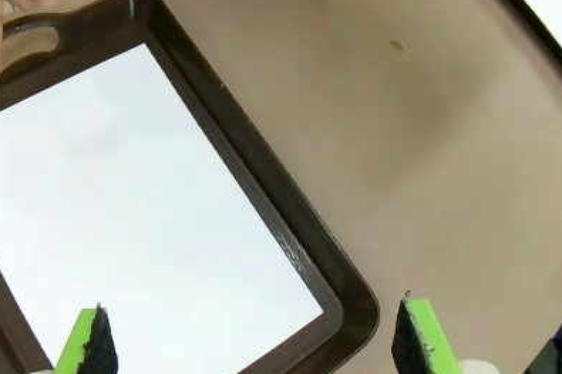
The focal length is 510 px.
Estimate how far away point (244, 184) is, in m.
0.450
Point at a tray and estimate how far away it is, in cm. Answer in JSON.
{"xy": [133, 17], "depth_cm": 48.6}
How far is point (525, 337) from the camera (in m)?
0.449
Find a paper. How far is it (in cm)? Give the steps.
Pixel: (104, 201)
Edge pixels: (19, 304), (226, 168)
Size in the image = √((226 - 19)² + (304 - 168)²) = 248 px
Physical size ≈ 21.1 cm
Depth = focal length · physical size / size in the image = 510 · 21.1 / 248 = 43.4 cm
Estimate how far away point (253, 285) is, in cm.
42.0
